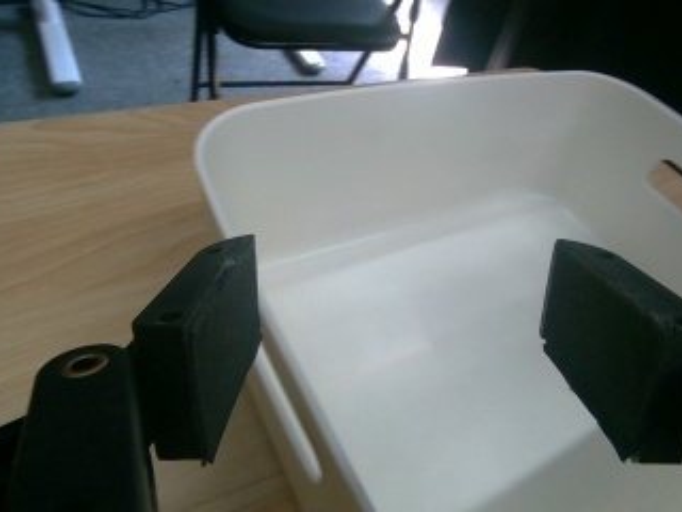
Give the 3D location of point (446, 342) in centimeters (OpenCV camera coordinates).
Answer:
(5.7, 4.6, 24.5)

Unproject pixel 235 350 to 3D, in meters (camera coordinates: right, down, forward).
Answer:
(-0.020, 0.018, 0.089)

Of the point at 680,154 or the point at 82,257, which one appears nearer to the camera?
the point at 82,257

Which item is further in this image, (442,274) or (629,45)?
(629,45)

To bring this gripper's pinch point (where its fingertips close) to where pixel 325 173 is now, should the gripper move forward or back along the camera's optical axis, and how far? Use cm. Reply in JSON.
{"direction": "forward", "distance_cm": 12.2}

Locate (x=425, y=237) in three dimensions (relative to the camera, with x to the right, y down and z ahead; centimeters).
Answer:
(5.4, -1.2, 29.4)

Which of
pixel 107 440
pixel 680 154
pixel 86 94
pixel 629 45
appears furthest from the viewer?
pixel 86 94

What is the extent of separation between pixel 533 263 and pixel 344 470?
0.233 meters

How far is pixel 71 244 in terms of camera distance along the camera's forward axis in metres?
0.244

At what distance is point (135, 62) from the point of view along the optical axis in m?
1.433

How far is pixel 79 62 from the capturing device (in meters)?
1.378

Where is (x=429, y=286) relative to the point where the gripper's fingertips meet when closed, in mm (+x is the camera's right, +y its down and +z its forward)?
(37, 10, 155)

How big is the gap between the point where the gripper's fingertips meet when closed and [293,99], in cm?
12.0

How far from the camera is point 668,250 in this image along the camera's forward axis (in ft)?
0.922

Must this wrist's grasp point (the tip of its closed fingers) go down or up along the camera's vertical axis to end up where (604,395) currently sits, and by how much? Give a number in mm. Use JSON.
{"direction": "down", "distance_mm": 18}

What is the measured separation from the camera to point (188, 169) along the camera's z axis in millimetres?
296

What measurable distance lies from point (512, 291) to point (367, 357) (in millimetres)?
106

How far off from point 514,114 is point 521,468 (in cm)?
19.8

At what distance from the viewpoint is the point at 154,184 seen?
28.3cm

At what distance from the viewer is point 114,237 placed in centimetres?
25.2

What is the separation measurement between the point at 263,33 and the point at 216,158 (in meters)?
0.740

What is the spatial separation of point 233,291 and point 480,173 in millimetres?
249

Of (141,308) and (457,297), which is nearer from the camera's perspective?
(141,308)

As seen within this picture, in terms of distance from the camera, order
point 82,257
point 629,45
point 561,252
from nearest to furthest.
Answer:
1. point 561,252
2. point 82,257
3. point 629,45

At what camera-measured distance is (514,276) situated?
0.939 ft

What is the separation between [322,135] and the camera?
0.716 feet

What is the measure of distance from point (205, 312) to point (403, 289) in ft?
0.649
